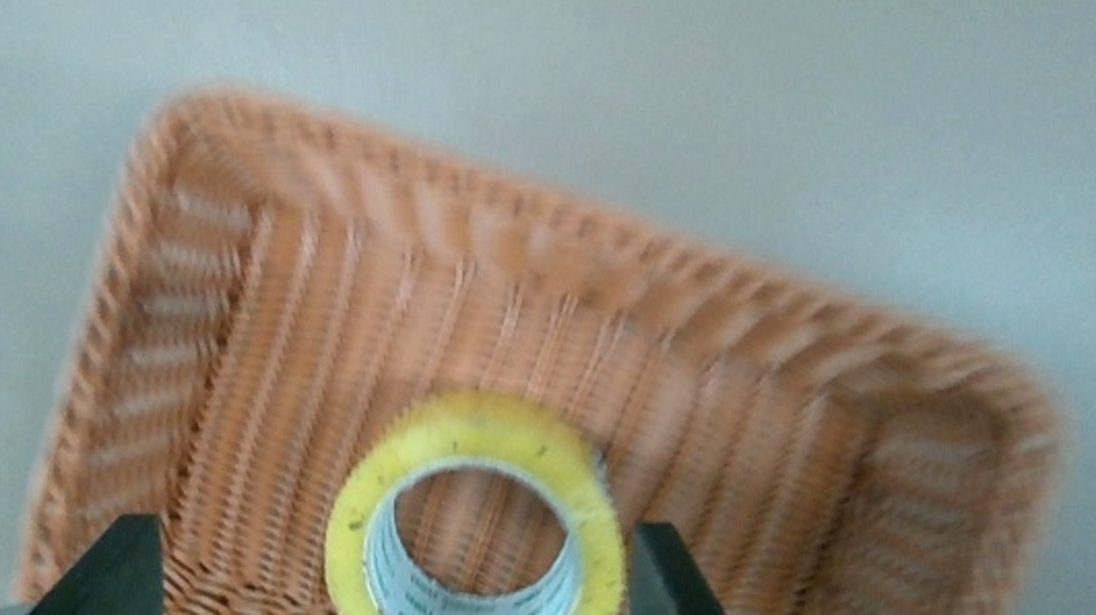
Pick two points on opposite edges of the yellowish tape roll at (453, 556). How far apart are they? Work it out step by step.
True size ≈ 11.3 cm
Edges: (331, 597), (611, 504)
Apparent size = √((611 − 331)² + (597 − 504)²) = 295 px
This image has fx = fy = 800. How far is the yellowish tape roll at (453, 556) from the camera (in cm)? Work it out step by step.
Depth = focal length × true size ÷ apparent size = 800 × 11.3 ÷ 295 = 30.6 cm
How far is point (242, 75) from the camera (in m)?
0.353
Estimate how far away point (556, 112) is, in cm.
34.1
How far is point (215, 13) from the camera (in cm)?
35.2
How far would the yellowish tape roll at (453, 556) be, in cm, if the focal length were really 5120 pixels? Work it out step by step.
Depth = focal length × true size ÷ apparent size = 5120 × 11.3 ÷ 295 = 196.1 cm
